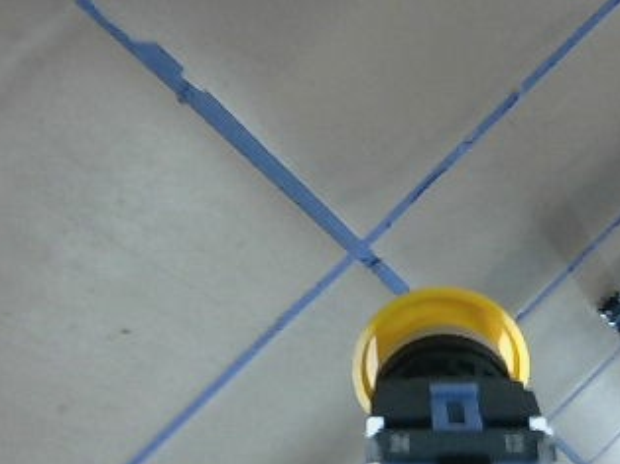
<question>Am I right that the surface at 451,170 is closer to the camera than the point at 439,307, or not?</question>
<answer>No.</answer>
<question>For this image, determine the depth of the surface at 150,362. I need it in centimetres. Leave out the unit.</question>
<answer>49.3</answer>
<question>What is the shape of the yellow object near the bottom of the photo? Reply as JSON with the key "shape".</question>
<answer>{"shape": "ring"}</answer>
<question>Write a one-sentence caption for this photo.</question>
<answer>A yellow ring and a black device appear over a pale grey surface crossed by blue lines.</answer>
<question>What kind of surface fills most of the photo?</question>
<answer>Plain greyish surface with line markings</answer>
